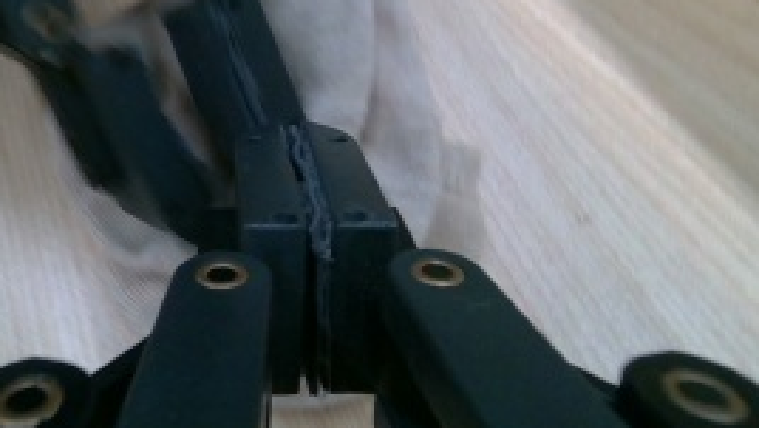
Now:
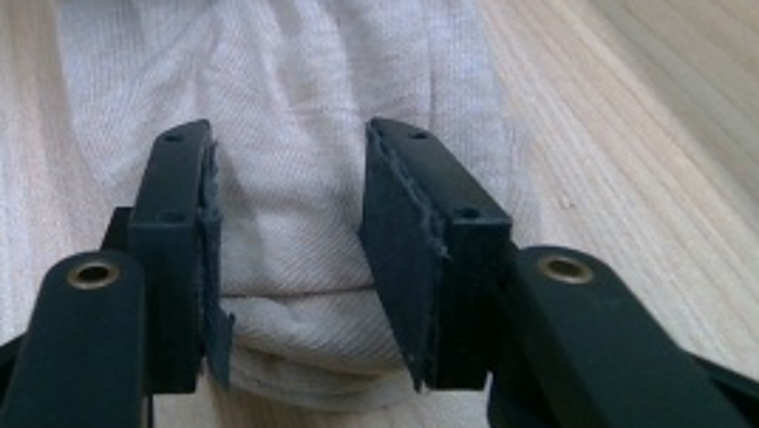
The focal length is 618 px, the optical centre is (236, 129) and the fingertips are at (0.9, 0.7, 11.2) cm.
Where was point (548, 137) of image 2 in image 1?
[557, 154]
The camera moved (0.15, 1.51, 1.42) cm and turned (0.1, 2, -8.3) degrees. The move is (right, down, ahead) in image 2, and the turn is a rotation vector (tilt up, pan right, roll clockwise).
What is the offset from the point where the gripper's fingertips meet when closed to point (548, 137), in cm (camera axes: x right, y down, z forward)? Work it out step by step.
In image 1: (557, 154)
Lens distortion: small
With the camera's turn undone = (557, 154) rotated by (-0.1, -2, 8.3) degrees = (523, 198)
Disparity in y = 198 - 137 = 61 px
Pixels from centre = 198 - 129 = 69 px
Depth = (focal length * move down - pixels from centre * move ahead) / disparity = (618 * 1.51 - 69 * 1.42) / 61 = (933.18 - 97.98) / 61 = 835.2 / 61 = 13.7 cm
Right of the camera = (x - centre x) * depth / focal length = (548 - 236) * 13.7 / 618 = 6.9 cm
Down from the camera = (y - centre y) * depth / focal length = (137 - 129) * 13.7 / 618 = 0.2 cm
Offset = (right, down, depth) - fingertips = (6.9, 0.2, 13.7) - (0.9, 0.7, 11.2) = (6.0, -0.5, 2.5) cm
Between the fingers? no
